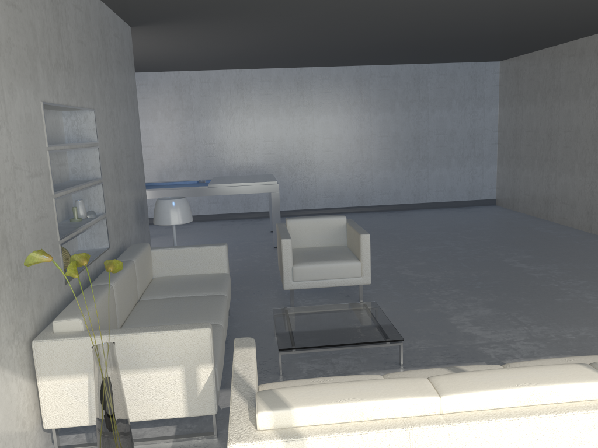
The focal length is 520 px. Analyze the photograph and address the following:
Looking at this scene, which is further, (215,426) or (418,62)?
(418,62)

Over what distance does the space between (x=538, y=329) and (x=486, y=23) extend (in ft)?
11.0

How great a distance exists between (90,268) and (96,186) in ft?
2.17

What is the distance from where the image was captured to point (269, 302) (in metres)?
4.53

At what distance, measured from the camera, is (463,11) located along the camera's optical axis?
15.8ft

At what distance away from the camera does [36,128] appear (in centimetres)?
259

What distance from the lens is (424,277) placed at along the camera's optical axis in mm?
5095

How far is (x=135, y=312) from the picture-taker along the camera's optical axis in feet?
10.8

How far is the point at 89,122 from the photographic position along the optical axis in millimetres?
3589

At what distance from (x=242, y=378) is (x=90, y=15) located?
2936 millimetres

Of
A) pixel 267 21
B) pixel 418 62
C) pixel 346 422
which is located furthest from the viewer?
pixel 418 62

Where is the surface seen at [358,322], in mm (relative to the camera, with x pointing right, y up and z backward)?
(400, -662, -3464)

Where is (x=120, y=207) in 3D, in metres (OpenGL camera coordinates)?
(-1.43, 0.13, -4.14)

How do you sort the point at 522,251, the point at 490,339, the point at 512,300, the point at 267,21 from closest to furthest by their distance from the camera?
the point at 490,339 < the point at 512,300 < the point at 267,21 < the point at 522,251

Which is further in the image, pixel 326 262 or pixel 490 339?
pixel 326 262

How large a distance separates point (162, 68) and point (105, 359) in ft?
22.2

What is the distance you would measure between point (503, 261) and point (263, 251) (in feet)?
9.20

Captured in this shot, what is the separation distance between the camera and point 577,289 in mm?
4540

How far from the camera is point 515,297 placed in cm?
441

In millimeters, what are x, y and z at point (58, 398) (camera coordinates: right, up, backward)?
(-1105, -804, -2382)

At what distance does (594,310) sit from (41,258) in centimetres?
390

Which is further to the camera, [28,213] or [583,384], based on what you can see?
[28,213]

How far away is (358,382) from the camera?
1682 mm
